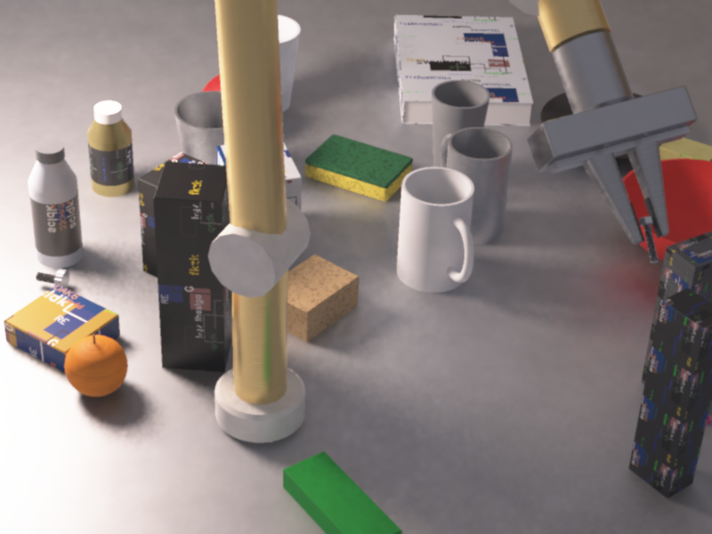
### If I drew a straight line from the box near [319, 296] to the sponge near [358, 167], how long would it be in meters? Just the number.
0.28

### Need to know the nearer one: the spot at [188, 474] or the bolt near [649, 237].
bolt near [649, 237]

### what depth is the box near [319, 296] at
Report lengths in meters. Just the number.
1.54

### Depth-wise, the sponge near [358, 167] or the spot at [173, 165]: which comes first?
spot at [173, 165]

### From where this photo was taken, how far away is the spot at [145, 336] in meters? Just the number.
1.54

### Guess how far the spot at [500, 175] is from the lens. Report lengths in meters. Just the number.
1.65

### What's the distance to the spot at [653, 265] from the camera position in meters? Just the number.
1.68

